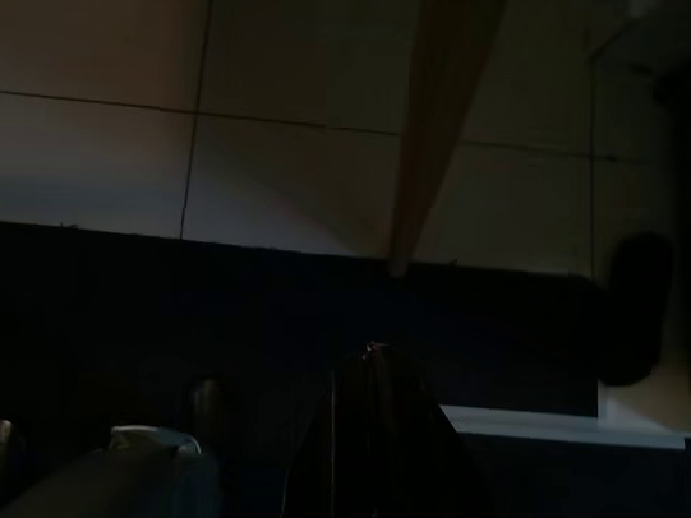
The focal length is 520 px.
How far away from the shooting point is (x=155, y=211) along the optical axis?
687 mm

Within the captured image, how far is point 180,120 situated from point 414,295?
403 millimetres

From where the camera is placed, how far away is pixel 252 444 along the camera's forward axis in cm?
64.4

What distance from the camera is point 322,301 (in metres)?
0.69

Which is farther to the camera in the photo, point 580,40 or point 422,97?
point 580,40

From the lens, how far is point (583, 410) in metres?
0.70

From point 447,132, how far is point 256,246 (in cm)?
35.9

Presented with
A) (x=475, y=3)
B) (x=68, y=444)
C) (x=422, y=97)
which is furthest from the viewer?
(x=68, y=444)

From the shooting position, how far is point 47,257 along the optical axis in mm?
656

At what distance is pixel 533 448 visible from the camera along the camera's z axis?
2.259 feet

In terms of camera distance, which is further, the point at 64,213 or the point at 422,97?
the point at 64,213

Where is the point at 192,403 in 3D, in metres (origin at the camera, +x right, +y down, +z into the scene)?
(-0.192, 0.182, 0.642)

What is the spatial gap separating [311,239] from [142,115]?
0.29 meters

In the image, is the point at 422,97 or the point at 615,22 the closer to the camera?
the point at 422,97

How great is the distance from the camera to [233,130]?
0.72 meters

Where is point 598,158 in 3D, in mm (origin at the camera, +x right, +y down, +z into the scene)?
(367, -145, 772)

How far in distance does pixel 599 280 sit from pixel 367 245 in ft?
1.08

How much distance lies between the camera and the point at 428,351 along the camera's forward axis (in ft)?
2.27

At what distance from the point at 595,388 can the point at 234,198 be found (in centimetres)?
55.1

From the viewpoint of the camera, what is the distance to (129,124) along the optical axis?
2.319 ft

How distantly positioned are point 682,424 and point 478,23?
2.172ft

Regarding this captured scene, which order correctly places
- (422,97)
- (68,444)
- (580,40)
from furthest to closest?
(580,40) → (68,444) → (422,97)

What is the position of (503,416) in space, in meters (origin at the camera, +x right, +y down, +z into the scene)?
(0.207, 0.207, 0.690)
